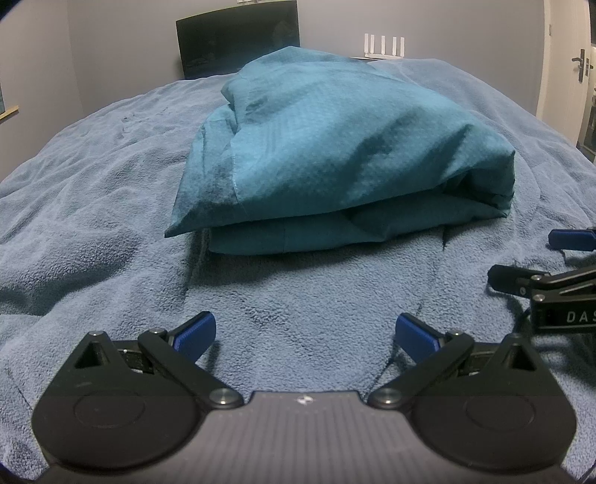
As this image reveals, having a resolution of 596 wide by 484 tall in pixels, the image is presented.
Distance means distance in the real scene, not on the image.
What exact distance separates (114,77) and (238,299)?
228.7 cm

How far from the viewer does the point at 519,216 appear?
23.0 cm

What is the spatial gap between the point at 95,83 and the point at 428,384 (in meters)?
2.535

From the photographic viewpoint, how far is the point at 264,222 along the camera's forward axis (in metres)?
0.194

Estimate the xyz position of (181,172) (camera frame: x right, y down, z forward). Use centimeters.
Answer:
(-15.4, -9.6, 32.3)

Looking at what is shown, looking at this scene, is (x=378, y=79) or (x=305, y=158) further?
(x=378, y=79)

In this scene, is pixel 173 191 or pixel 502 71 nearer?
pixel 173 191

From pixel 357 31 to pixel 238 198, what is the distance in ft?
6.267

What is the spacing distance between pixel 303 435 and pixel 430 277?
0.171m

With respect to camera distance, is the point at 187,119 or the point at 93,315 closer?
the point at 93,315

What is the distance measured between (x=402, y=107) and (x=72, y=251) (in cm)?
30.3

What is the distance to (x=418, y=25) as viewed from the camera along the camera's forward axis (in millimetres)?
1319

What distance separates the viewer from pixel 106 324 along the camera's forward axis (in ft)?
0.529

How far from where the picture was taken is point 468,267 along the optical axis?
185 millimetres

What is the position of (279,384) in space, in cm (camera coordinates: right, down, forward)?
(-1.3, 7.8, 14.4)

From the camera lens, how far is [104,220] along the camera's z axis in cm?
22.8

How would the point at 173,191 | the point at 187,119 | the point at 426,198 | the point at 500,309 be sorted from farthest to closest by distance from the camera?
the point at 187,119 → the point at 173,191 → the point at 426,198 → the point at 500,309

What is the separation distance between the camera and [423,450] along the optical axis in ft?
0.129

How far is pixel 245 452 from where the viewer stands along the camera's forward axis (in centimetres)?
4.1

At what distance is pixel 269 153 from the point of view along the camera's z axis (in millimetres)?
170

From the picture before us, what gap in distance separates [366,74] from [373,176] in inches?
5.46

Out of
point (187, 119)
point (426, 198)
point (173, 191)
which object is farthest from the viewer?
point (187, 119)

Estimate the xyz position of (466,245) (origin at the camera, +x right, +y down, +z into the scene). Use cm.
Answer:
(13.5, -0.1, 20.1)
